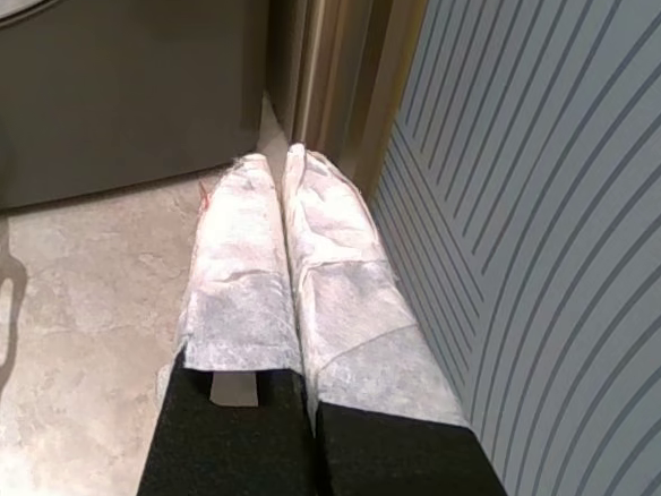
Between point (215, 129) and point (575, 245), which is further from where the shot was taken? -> Point (215, 129) is further away.
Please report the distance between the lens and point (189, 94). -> Approximately 79.8 centimetres.
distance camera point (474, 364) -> The depth is 38.6 centimetres.
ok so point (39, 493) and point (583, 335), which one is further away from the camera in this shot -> Looks like point (39, 493).
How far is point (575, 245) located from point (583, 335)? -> Straight line: 3.5 centimetres.
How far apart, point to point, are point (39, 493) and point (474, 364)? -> Best guess: 49.2 centimetres.
